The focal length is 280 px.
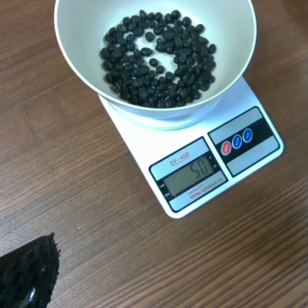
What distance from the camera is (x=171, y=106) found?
273 mm

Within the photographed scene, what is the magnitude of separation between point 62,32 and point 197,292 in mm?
273

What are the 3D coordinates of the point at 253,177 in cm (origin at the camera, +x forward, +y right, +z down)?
(30.6, 11.5, 2.7)

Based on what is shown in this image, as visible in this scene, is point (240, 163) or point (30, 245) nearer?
point (30, 245)

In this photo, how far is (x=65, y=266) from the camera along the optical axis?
291mm

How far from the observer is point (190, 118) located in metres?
0.280

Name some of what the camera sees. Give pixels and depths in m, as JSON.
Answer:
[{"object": "scale", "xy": [193, 175], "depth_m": 0.289}]

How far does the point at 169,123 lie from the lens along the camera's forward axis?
0.915 ft

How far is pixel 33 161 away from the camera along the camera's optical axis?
314 mm

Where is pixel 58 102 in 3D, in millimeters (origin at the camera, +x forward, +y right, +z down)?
(327, -105, -58)

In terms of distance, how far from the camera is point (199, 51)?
0.289m

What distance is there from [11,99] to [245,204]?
284 millimetres

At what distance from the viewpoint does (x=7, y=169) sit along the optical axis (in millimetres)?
312

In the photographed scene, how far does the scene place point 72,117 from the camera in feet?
1.061

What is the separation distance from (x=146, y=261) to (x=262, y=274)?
0.125 m

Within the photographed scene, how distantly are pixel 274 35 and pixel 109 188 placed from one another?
284mm

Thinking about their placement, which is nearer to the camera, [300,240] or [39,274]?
[39,274]

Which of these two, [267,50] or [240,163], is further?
[267,50]
